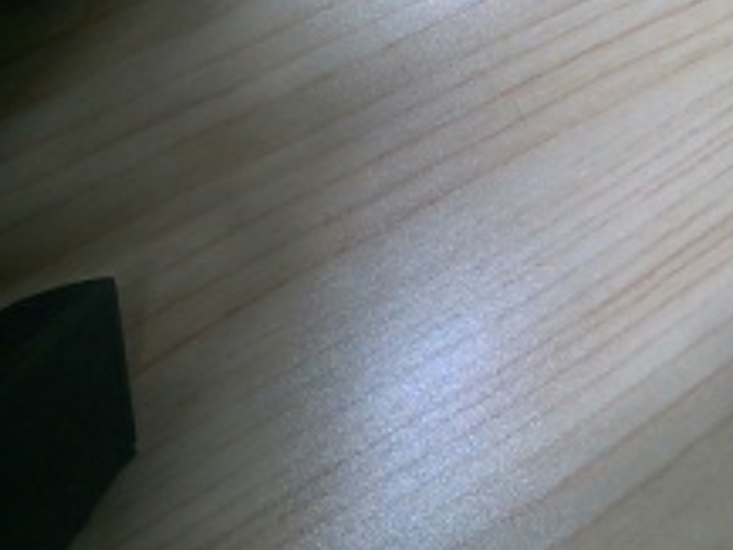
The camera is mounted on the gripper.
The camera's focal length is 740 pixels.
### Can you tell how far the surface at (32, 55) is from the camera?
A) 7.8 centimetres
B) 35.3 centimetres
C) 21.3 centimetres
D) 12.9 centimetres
D

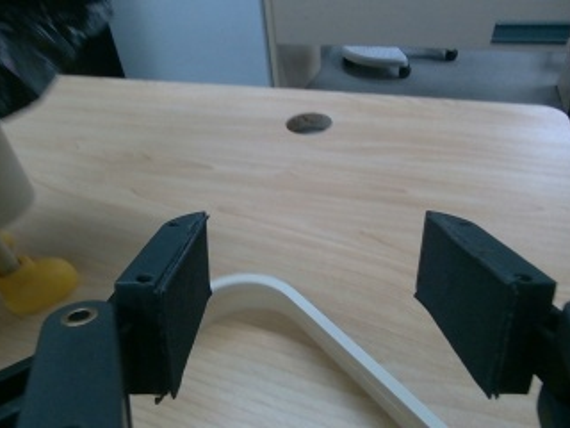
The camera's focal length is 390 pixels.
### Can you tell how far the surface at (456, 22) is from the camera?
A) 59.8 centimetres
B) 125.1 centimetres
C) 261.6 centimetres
B

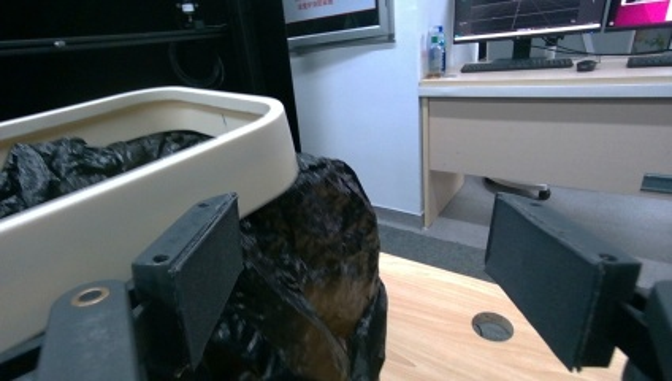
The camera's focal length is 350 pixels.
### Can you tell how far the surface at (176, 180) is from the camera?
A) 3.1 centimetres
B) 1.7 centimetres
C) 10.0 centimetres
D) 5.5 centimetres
C

